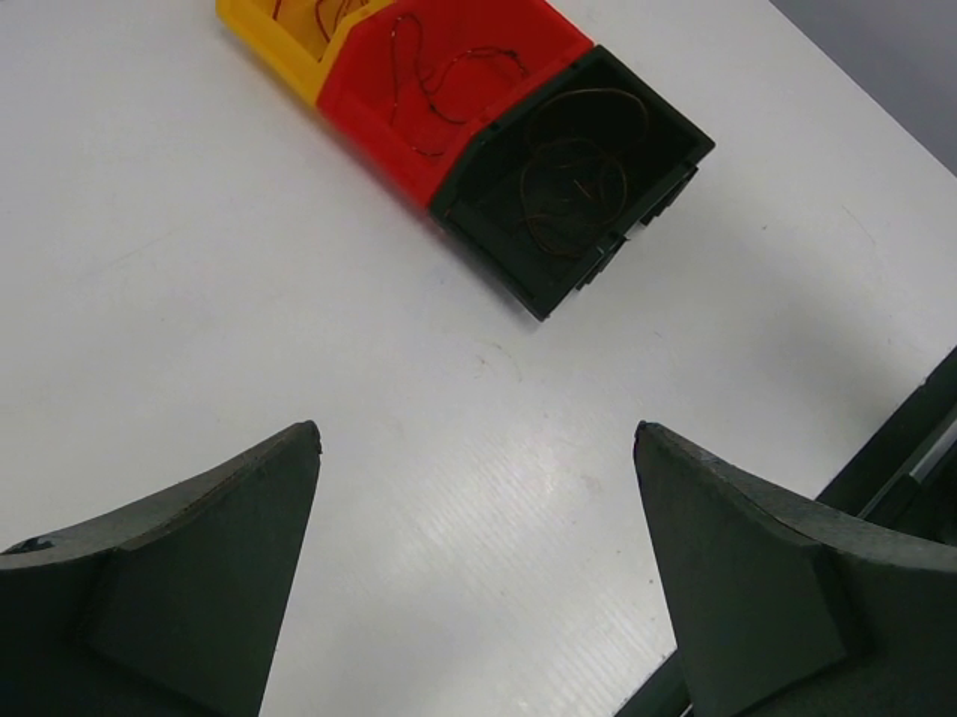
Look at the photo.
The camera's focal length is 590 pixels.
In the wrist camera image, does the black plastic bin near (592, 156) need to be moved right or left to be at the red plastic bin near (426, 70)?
left
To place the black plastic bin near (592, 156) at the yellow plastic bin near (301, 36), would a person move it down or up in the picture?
up
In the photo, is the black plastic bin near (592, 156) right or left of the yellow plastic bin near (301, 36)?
right
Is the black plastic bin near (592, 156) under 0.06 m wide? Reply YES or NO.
NO
